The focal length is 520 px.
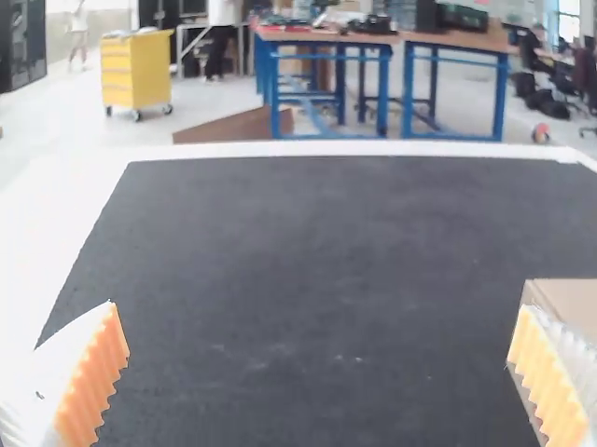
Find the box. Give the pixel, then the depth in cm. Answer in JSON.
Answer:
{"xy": [567, 300], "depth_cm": 36.0}

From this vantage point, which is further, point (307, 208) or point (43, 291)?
point (307, 208)

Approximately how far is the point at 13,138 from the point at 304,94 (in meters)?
3.144

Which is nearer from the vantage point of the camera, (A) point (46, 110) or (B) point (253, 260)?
(B) point (253, 260)

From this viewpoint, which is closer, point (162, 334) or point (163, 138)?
point (162, 334)

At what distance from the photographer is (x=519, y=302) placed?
52.5cm

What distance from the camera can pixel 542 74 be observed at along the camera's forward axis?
7438 mm

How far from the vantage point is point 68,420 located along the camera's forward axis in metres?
0.088

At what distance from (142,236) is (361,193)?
13.72 inches

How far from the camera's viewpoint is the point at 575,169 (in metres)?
1.027

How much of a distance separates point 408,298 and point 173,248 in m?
0.288

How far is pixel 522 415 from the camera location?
1.196 ft

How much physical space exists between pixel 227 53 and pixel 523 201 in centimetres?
705.7

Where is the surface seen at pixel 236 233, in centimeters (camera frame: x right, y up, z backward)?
(-10.9, 0.0, -65.6)

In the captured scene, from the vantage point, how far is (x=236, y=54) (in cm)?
719.3

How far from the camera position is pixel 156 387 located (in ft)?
1.255

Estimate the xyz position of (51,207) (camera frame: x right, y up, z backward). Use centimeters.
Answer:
(-43.6, 4.2, -72.6)

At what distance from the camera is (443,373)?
41.8 centimetres
